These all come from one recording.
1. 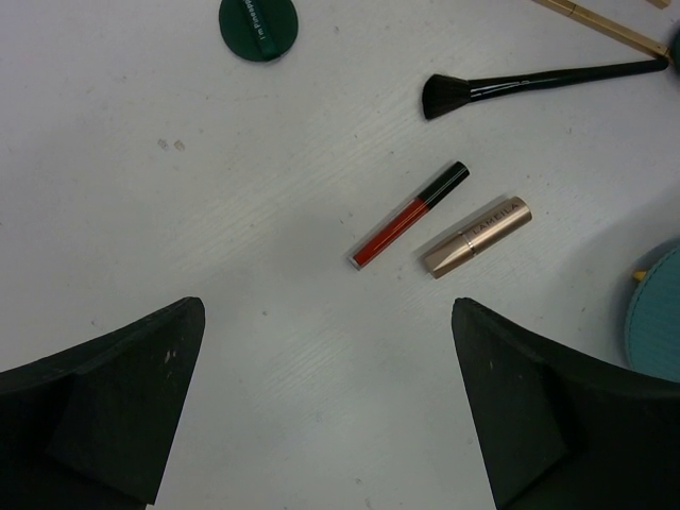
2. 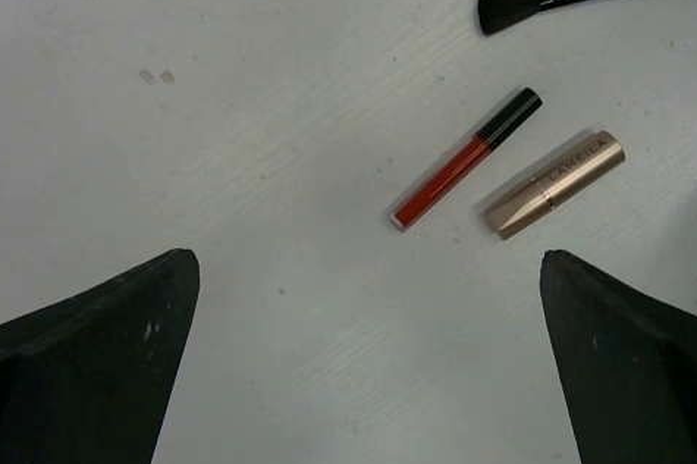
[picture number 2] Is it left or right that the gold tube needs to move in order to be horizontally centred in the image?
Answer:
Left
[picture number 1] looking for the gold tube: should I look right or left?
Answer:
Right
